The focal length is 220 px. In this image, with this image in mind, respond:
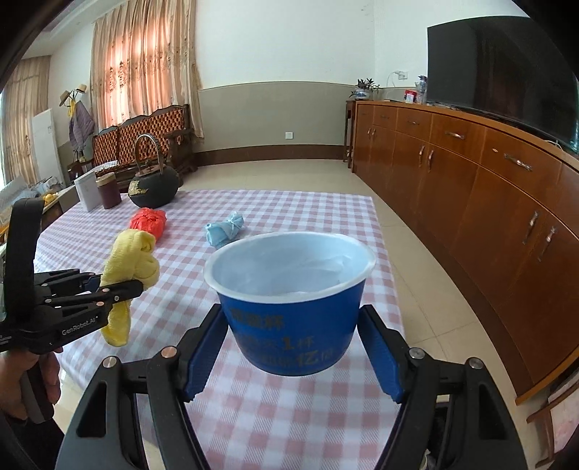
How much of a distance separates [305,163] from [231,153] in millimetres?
908

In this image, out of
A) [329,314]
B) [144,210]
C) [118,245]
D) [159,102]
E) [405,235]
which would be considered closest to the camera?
[329,314]

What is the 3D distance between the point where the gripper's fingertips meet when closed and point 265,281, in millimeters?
24

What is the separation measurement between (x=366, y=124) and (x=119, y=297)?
6.659 ft

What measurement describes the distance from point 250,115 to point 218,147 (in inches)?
21.65

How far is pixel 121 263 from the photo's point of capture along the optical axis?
0.16 m

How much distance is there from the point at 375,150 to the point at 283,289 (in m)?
1.79

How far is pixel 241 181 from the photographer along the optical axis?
1936mm

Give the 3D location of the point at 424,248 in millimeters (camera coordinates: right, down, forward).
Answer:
(742, -3, 1091)

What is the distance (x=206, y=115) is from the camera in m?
2.14

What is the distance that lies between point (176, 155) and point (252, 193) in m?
1.89

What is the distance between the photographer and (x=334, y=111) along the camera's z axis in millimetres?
2204

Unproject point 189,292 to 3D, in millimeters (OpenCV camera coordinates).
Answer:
(-132, 56, 261)

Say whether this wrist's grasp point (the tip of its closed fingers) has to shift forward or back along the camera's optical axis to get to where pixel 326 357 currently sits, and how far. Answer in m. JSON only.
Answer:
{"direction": "back", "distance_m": 0.032}

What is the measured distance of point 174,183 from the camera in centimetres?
49.0

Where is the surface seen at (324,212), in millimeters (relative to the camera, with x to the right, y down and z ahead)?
(63, -73, 430)

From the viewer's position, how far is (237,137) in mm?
2351

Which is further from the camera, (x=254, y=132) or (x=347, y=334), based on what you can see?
(x=254, y=132)

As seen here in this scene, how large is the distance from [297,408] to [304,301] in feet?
0.45

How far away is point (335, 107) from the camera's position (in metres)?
2.17

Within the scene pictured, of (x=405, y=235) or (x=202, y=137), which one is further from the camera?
(x=202, y=137)

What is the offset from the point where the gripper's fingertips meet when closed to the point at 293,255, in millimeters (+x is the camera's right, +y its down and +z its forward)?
(0, -33, 4)

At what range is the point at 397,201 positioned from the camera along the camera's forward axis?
4.483ft

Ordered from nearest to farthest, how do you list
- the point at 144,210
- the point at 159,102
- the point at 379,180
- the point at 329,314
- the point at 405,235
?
the point at 329,314 < the point at 144,210 < the point at 405,235 < the point at 379,180 < the point at 159,102

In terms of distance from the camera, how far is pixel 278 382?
0.561 feet

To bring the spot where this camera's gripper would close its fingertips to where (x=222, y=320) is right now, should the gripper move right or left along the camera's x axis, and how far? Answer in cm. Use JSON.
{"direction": "left", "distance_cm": 3.5}
